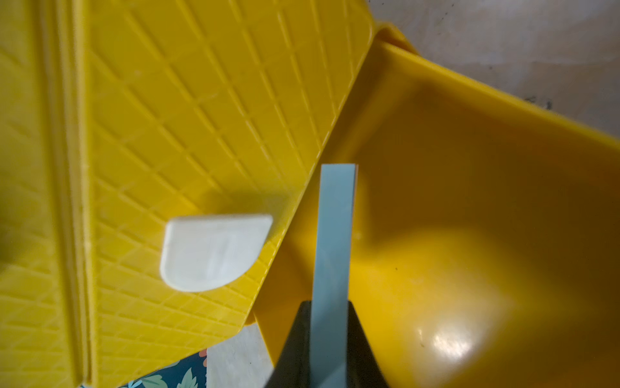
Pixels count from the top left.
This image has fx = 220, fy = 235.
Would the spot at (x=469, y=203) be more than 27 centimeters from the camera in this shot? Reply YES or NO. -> NO
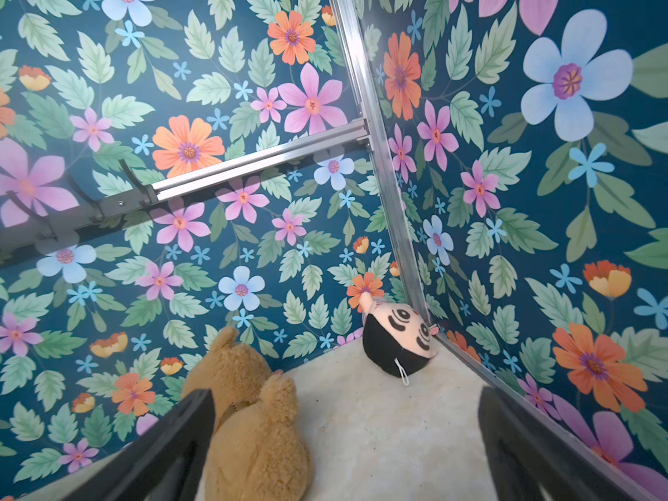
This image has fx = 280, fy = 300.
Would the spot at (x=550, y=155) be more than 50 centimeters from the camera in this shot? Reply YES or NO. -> NO
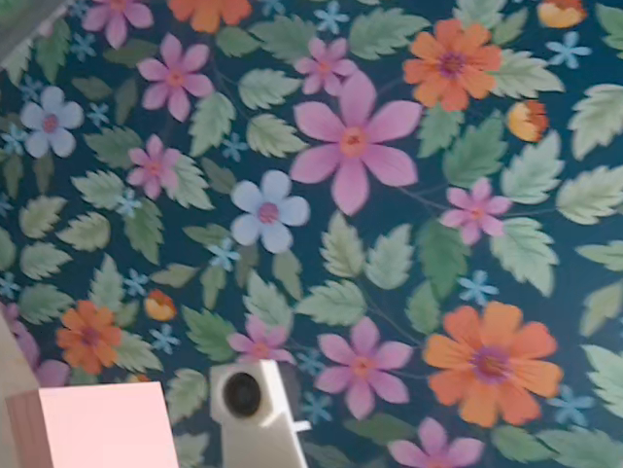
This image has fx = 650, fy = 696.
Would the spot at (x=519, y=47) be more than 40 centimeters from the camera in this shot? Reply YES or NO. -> YES
